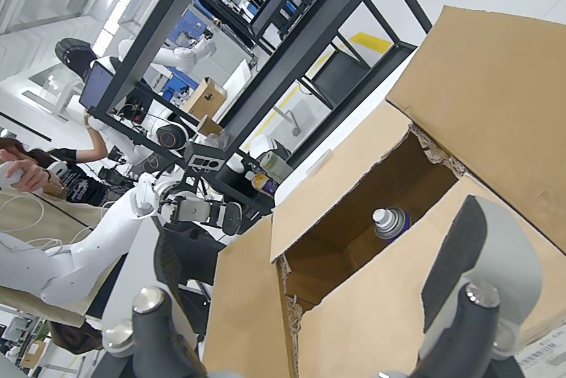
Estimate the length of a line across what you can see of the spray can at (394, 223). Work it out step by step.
Real size ≈ 4.0 cm
Endpoints: (373, 228), (410, 220)
Size in the image = √((410 - 373)² + (228 - 220)²) = 38 px
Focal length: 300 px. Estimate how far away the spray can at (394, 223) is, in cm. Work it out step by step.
Distance = focal length · real size / size in the image = 300 · 4.0 / 38 = 31.6 cm
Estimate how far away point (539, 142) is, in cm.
19.4
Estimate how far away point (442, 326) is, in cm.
7.2
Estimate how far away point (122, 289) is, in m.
0.084
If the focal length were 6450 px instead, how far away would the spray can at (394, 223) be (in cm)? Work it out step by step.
Distance = focal length · real size / size in the image = 6450 · 4.0 / 38 = 678.9 cm
